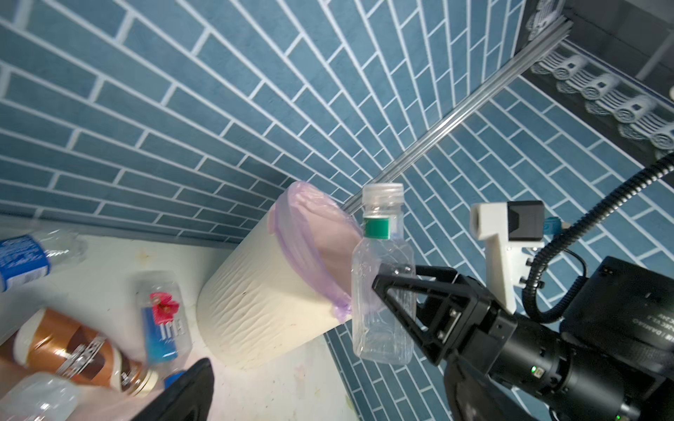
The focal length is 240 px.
**If you traced a finger across the picture starting from its left side, would it hit the brown bottle at (54, 345) after the white bottle at (382, 253)?**
no

**Turn this photo 90° to the right: does the white bottle at (382, 253) end up above or below the brown bottle at (54, 345)?**
below

